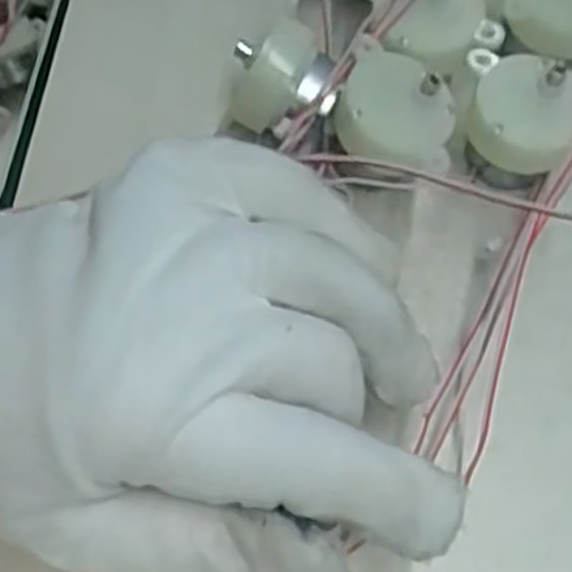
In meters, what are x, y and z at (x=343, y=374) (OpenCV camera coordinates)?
(0.013, 0.020, 0.207)

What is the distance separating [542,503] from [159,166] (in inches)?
5.18

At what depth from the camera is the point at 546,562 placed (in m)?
0.235

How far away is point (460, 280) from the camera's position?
0.891 ft

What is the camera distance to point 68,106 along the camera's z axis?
461 mm

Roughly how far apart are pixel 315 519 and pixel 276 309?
0.047 metres

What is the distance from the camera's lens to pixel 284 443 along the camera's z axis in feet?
0.628

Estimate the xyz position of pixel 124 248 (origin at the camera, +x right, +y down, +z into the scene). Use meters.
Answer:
(-0.034, -0.008, 0.199)

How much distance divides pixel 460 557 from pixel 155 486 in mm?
89

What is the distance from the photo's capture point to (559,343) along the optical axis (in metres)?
0.269

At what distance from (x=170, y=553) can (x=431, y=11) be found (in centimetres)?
17.4

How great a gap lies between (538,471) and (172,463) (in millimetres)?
112

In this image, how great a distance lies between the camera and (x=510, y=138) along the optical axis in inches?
10.41

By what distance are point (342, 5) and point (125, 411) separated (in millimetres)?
185

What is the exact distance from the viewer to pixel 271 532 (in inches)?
7.36

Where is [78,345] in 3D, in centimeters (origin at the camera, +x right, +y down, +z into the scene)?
(-4.2, 1.2, 18.5)

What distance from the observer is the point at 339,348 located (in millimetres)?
208

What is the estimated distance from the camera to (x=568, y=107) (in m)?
0.273
